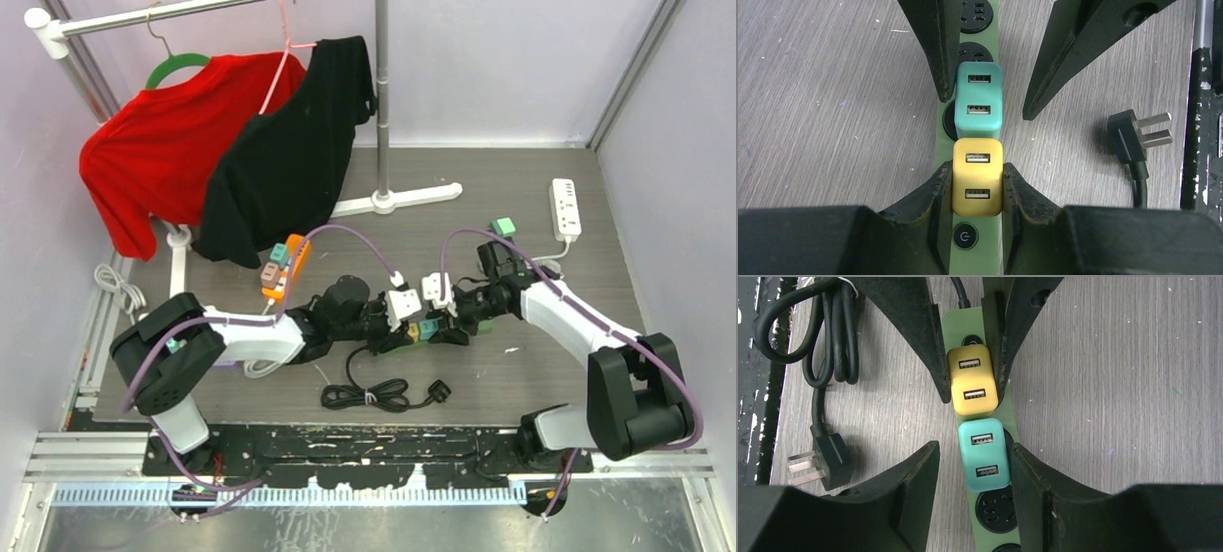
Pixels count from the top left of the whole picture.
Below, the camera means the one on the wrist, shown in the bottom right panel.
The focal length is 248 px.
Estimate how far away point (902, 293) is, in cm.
7.9
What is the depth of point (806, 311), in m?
0.214
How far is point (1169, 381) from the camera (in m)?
0.229
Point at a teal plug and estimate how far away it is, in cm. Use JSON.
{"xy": [985, 454], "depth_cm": 13.8}
